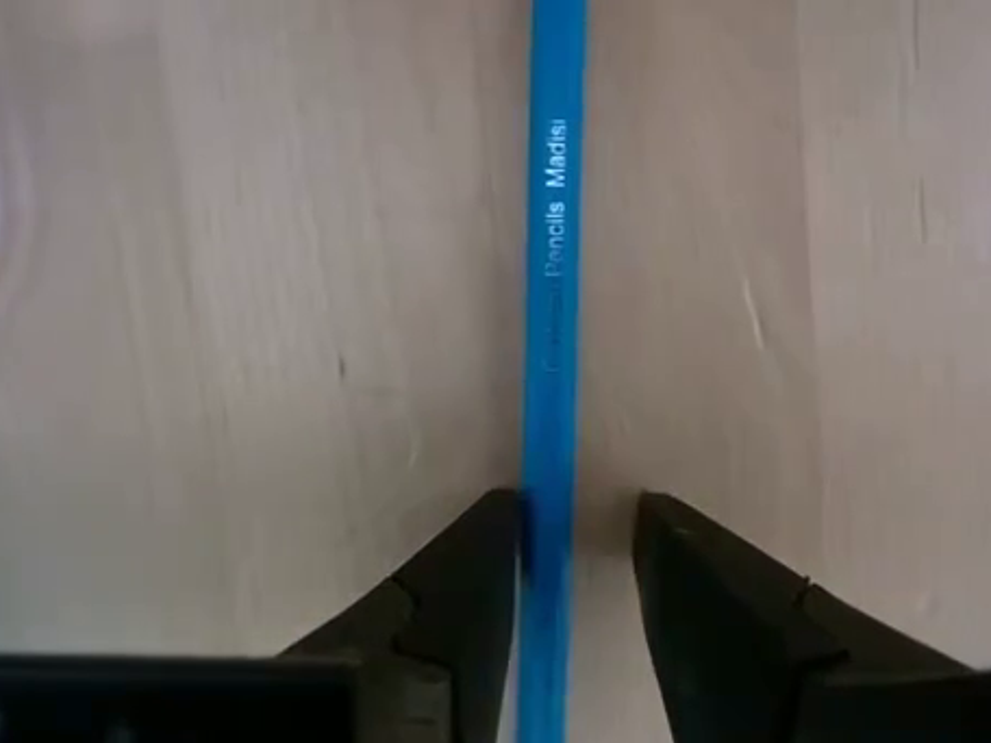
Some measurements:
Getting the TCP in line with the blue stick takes 0.6 centimeters to the left and 1.7 centimeters down.
